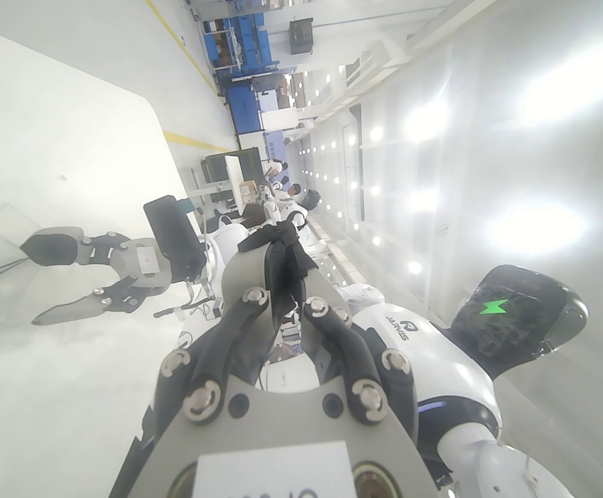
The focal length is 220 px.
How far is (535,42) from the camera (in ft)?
10.173

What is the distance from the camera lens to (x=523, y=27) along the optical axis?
3179 mm

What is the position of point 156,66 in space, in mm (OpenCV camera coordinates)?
(-1513, -1890, 2205)

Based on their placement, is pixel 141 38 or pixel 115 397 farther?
pixel 141 38

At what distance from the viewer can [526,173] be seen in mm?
3348

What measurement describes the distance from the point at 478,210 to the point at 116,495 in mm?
5014

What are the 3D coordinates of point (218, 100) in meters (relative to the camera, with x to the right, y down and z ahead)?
(-1.888, -3.310, 4.810)

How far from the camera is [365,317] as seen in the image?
54.8 cm

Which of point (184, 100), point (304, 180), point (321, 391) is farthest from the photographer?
point (304, 180)

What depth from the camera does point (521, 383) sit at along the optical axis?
3413 mm

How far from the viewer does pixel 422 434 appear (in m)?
0.407

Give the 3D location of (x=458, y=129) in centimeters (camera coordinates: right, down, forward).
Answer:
(275.5, -210.8, 402.5)

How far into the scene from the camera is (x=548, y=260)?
330.1cm

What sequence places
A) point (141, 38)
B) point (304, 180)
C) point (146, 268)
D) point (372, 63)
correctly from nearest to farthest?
point (146, 268)
point (141, 38)
point (372, 63)
point (304, 180)

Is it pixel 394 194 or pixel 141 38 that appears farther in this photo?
pixel 394 194

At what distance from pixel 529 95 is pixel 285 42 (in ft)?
14.292

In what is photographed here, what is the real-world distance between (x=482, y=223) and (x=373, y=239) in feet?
8.539

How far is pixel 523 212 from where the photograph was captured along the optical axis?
135.84 inches

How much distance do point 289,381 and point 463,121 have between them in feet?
16.761

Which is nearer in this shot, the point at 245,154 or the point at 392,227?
the point at 245,154

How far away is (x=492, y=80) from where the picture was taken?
3532mm

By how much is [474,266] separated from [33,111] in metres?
5.186

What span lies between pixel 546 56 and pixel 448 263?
3.188 metres
